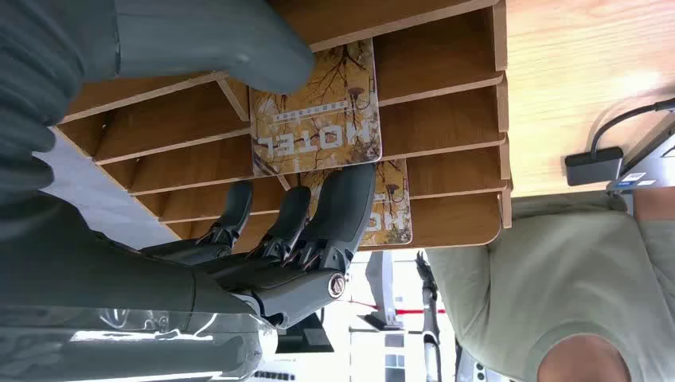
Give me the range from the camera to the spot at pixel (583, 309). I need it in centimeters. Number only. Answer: 51.9
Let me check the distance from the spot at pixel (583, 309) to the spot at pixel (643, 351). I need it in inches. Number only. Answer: 3.6
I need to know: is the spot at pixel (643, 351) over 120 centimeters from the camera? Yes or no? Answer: No.
